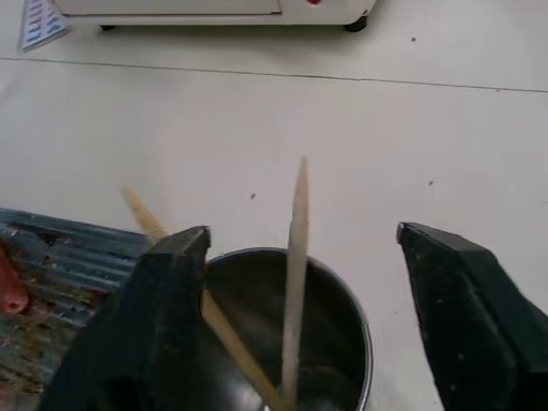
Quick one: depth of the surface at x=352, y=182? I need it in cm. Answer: 24.2 cm
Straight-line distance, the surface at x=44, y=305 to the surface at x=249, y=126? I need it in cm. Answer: 17.1 cm
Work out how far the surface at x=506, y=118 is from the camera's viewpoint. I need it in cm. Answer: 23.8 cm
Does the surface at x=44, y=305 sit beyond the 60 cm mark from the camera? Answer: no
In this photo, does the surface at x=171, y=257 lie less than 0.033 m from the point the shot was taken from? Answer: no
